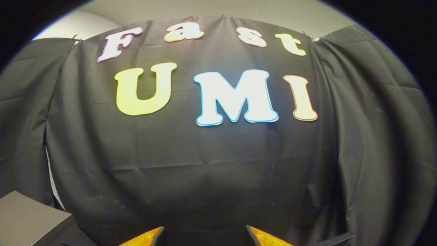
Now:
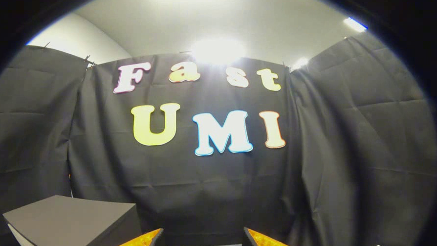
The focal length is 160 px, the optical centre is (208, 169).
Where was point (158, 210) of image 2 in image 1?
[148, 201]
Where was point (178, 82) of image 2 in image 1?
[175, 42]
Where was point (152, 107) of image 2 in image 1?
[140, 70]
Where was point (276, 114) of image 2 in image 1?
[304, 80]
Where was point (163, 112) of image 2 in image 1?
[155, 74]
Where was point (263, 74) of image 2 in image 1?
[283, 37]
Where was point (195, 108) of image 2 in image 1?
[197, 67]
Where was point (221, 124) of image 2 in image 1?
[233, 85]
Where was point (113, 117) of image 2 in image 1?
[94, 87]
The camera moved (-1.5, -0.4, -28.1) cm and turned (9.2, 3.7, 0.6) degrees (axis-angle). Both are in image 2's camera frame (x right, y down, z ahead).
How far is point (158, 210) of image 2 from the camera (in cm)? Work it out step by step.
Same point in image 1: (148, 201)
Lens distortion: too large to triangulate
Depth by eye ~ 96.5 cm
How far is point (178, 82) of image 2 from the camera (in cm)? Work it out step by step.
Same point in image 1: (175, 42)
Lens distortion: too large to triangulate
Depth by eye ~ 99.4 cm
